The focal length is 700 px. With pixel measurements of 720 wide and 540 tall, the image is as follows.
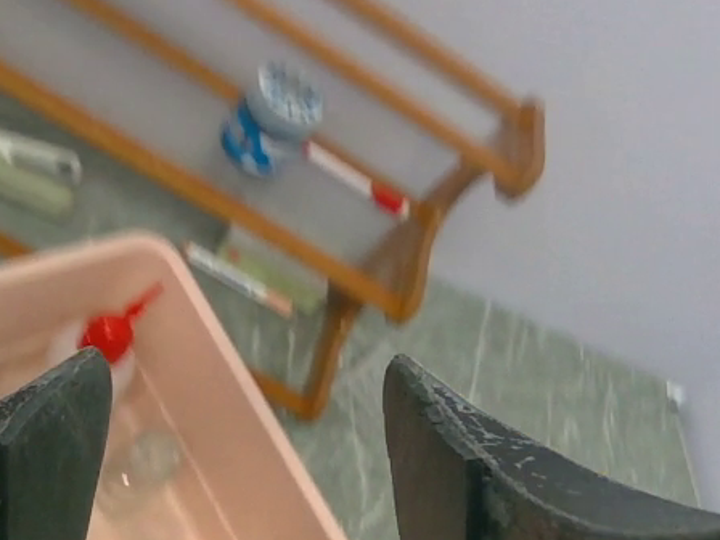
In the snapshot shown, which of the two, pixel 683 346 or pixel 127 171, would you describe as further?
pixel 683 346

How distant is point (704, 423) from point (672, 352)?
0.133 metres

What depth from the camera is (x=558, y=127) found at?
711 millimetres

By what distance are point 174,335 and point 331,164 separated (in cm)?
21.8

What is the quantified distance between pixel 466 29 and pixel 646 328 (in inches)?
20.50

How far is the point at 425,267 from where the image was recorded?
0.600 m

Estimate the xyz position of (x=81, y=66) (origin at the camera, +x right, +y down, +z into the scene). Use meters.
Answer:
(-0.253, -0.185, 0.606)

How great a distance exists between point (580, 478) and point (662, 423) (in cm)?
100.5

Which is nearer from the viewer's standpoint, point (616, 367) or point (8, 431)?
point (8, 431)

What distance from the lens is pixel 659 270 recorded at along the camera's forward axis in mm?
871

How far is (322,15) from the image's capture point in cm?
53.5

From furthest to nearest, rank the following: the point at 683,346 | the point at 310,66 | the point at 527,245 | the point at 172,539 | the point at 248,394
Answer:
the point at 683,346
the point at 527,245
the point at 310,66
the point at 172,539
the point at 248,394

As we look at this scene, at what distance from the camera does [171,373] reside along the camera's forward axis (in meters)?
0.519

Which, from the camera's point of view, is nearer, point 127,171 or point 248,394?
point 248,394

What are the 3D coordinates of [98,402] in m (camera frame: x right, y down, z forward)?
(-0.052, 0.026, 0.132)

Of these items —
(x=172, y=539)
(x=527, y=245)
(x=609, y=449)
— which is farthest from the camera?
(x=609, y=449)

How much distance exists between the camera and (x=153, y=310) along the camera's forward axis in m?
0.515

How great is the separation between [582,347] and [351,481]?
461mm

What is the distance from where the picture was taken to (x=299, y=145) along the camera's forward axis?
22.22 inches

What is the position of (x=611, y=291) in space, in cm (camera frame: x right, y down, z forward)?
(30.8, 2.7, 90.3)

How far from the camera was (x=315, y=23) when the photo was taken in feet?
1.754

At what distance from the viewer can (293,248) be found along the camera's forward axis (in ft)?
1.805

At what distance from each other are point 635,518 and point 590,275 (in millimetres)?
852
